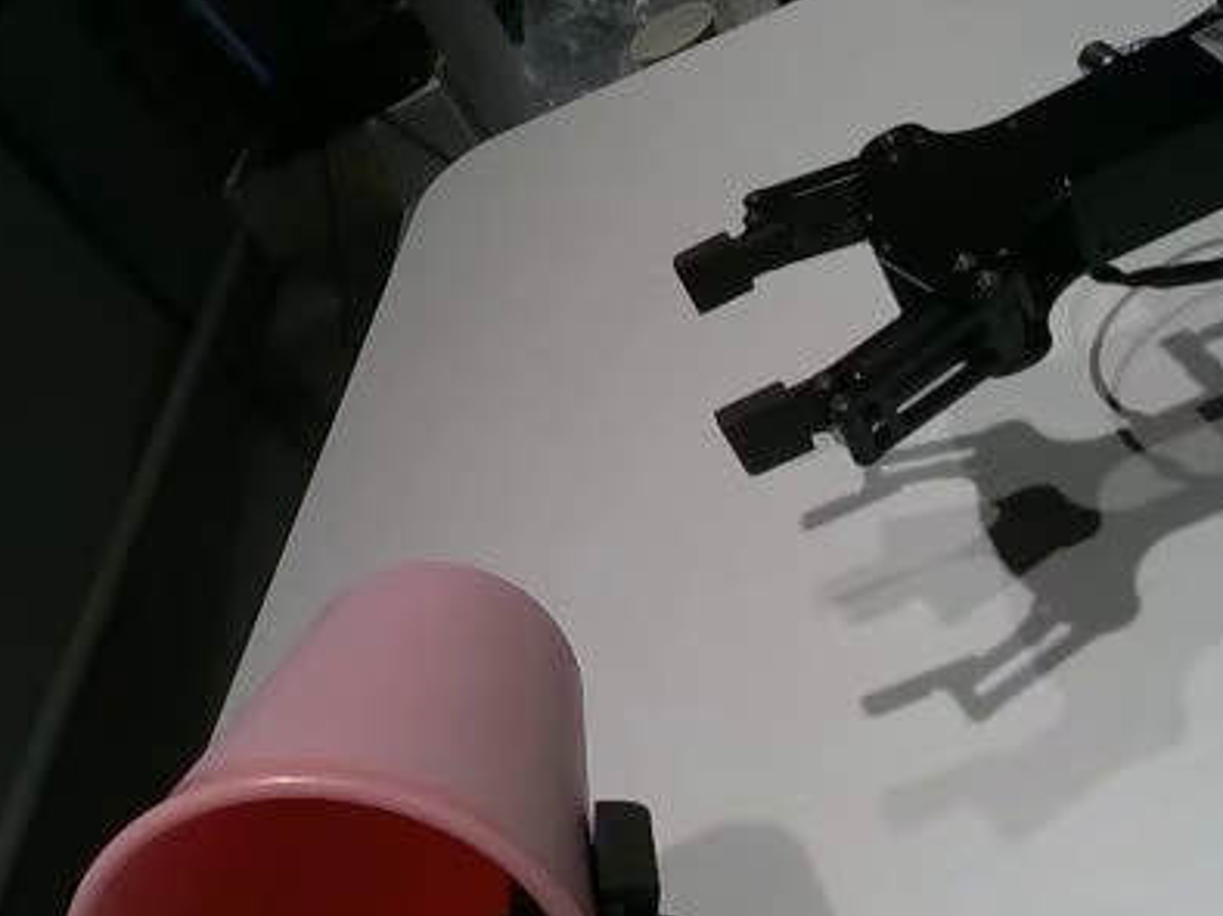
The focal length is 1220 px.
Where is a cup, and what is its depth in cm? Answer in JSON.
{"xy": [395, 784], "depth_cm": 13.8}
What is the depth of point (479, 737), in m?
0.156
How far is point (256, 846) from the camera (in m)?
0.185
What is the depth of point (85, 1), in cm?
125.0
